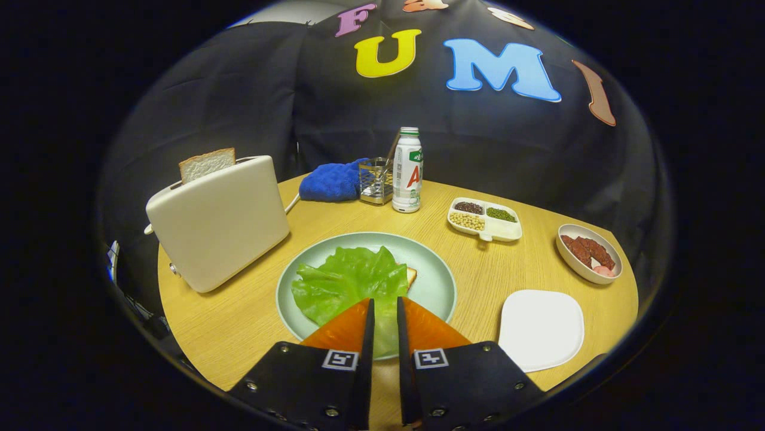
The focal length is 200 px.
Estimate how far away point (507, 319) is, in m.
0.166
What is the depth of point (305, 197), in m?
0.471
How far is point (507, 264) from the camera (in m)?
0.271
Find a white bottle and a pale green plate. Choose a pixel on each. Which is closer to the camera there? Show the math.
White bottle: at (407, 159), depth ≈ 37.4 cm
Pale green plate: at (434, 286), depth ≈ 22.3 cm
Comparison: 22.3 < 37.4
Closer to the camera: pale green plate
